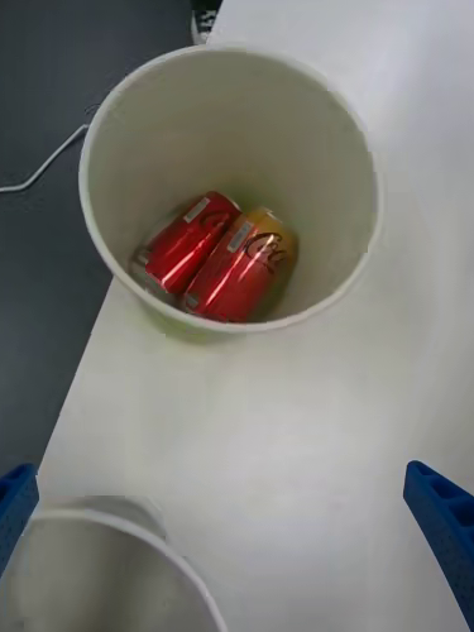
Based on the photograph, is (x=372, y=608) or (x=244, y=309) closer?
(x=244, y=309)

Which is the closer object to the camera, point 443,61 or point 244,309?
point 244,309

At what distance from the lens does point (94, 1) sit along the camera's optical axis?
1572 millimetres

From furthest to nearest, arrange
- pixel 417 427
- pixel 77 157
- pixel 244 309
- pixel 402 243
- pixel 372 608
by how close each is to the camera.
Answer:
1. pixel 77 157
2. pixel 402 243
3. pixel 417 427
4. pixel 372 608
5. pixel 244 309

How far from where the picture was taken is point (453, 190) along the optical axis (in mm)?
650

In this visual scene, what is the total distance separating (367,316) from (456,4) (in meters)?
0.484

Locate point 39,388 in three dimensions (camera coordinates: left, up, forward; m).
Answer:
(0.512, -0.189, 1.266)

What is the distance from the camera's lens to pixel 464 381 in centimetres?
59.2

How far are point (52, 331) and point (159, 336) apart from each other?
2.805 ft

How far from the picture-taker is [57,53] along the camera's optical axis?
1506mm

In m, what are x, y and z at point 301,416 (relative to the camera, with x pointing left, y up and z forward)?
(-0.072, -0.112, 0.552)

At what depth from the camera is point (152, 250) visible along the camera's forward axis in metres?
0.480

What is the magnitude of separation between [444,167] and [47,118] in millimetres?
1203

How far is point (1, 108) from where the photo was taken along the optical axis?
143.3 centimetres

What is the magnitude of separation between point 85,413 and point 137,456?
71 mm

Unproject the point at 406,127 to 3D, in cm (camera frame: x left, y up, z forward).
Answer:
(-22.0, 24.6, 66.0)

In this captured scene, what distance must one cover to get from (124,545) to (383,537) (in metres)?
0.278

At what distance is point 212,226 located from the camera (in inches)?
19.09

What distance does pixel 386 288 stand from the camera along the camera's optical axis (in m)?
0.604

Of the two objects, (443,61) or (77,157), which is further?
(77,157)

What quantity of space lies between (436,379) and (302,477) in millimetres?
199

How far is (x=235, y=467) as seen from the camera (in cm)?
52.9

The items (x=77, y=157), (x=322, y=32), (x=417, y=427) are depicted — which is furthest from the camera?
(x=77, y=157)
